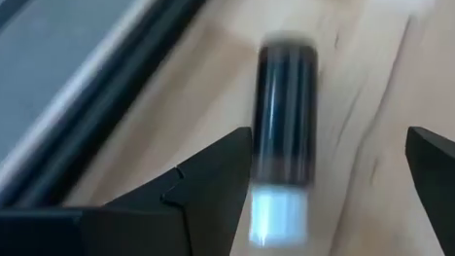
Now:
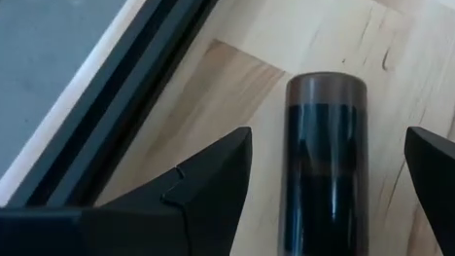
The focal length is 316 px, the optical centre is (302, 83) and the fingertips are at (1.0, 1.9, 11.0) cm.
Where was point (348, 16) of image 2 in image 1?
[310, 8]
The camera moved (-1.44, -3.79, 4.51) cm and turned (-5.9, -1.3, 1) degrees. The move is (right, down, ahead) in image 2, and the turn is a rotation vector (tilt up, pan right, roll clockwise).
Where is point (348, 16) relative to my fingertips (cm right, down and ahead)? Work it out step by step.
Same point in image 1: (310, 8)
Lens distortion: small
With the camera's turn undone = (310, 8) rotated by (5.9, 1.3, -1) degrees = (316, -28)
Shift in y = -28 − 16 = -44 px
Pixels from centre = -28 − 83 = -111 px
Depth = (focal length × move down − pixels from centre × move ahead) ÷ shift = (316 × (-3.79) − (-111) × 4.51) ÷ (-44) = (-1197.64 − (-500.61)) ÷ (-44) = -697.03 ÷ (-44) = 15.8 cm
Right of the camera = (x − centre x) × depth ÷ focal length = (348 − 302) × 15.8 ÷ 316 = 2.3 cm
Down from the camera = (y − centre y) × depth ÷ focal length = (16 − 83) × 15.8 ÷ 316 = -3.4 cm
Offset = (right, down, depth) − fingertips = (2.3, -3.4, 15.8) − (1.0, 1.9, 11.0) = (1.3, -5.3, 4.8) cm
If I closed now, would that point be between the fingertips? no
